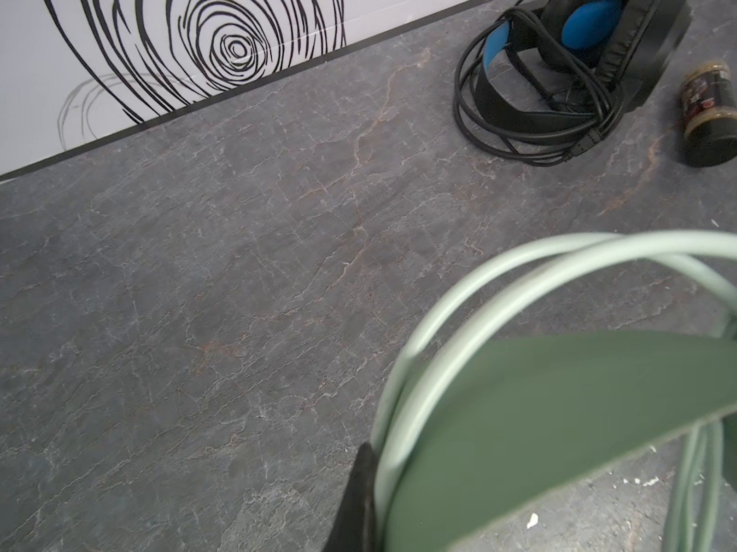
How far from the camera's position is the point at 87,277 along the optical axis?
341mm

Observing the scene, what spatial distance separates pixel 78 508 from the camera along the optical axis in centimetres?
26.6

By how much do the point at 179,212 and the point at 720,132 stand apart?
56.4cm

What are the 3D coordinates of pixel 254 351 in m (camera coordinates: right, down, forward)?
(-0.106, 0.067, 0.295)

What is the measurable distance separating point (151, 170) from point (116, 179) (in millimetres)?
42

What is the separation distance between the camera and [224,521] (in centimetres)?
25.1

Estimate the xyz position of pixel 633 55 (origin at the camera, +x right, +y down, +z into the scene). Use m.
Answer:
(0.242, -0.188, 0.271)

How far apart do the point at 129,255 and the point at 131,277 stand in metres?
0.025

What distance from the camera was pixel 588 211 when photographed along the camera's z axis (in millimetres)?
309

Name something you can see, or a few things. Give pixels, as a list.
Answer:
- green headband (567, 406)

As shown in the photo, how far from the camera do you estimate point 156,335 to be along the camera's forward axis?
0.311 meters

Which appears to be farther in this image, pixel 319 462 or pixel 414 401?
pixel 319 462

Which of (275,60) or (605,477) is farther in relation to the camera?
(275,60)

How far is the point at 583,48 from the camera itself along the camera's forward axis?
341 millimetres

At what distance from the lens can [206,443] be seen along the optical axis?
0.272 m

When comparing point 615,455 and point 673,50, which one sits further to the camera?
point 673,50

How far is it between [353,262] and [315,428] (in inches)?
5.80

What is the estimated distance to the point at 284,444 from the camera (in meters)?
0.266
